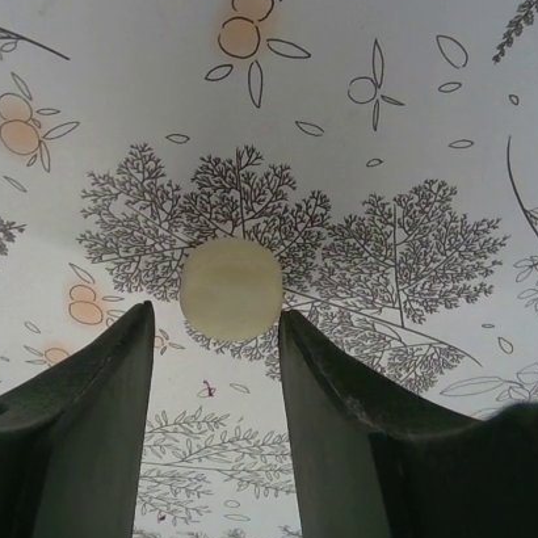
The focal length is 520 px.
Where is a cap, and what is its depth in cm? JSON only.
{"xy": [232, 290], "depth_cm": 14.0}
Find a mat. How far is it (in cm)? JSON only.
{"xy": [455, 82], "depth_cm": 12.0}
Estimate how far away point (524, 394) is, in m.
0.178
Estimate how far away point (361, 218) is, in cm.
14.2
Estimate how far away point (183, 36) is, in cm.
11.7
